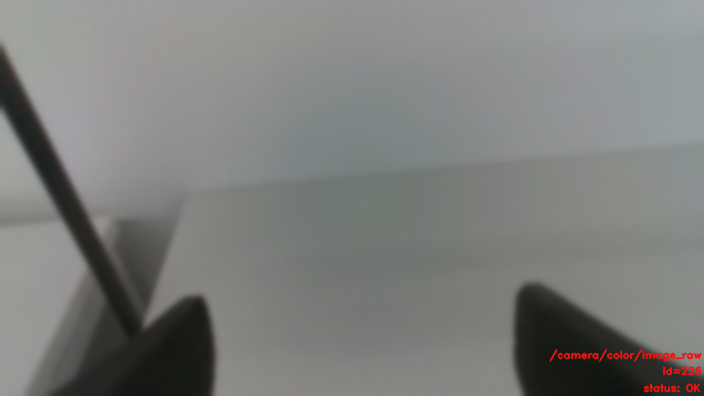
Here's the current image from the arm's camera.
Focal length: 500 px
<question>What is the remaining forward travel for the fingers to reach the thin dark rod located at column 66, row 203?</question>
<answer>Roughly 11.6 in ahead of the tips.</answer>
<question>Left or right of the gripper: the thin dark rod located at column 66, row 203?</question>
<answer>Left, judging by the image.</answer>
